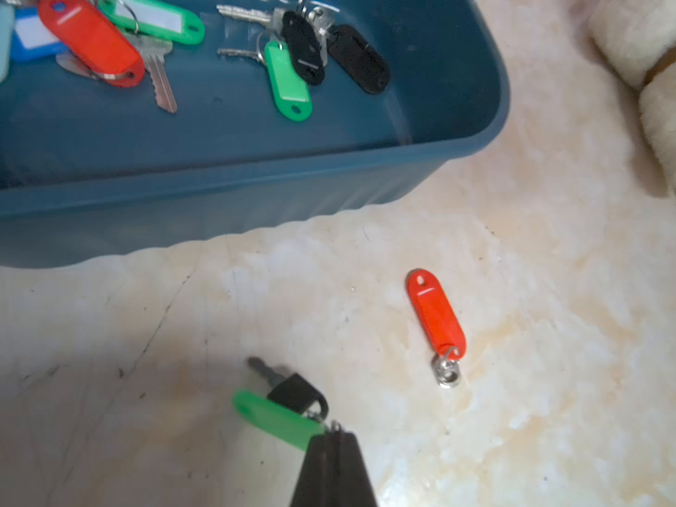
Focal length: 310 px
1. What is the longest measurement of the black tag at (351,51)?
49 millimeters
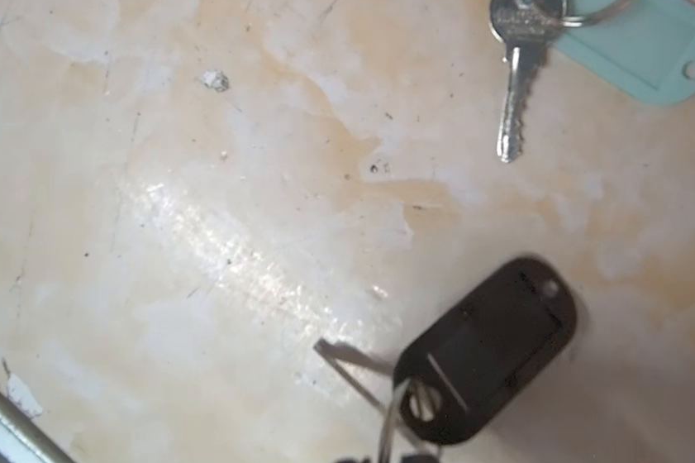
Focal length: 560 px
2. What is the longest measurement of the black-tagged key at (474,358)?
49 millimeters
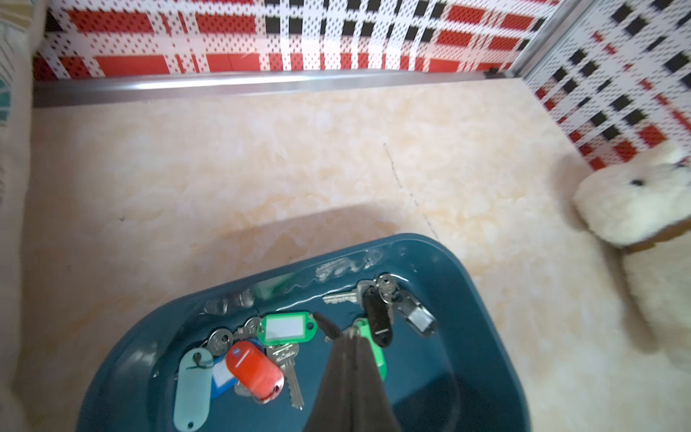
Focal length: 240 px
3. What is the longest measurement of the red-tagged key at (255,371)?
49 millimeters
